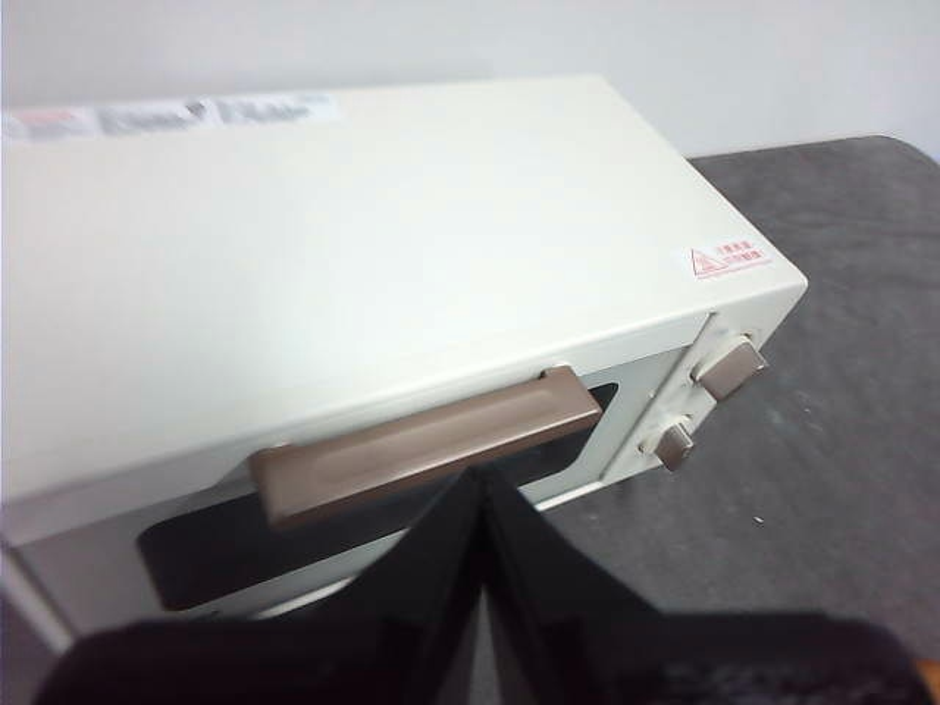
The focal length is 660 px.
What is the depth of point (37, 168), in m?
0.296
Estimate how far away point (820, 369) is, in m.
0.604
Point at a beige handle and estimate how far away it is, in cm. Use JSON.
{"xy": [304, 483], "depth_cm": 23.2}
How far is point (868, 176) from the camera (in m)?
0.856
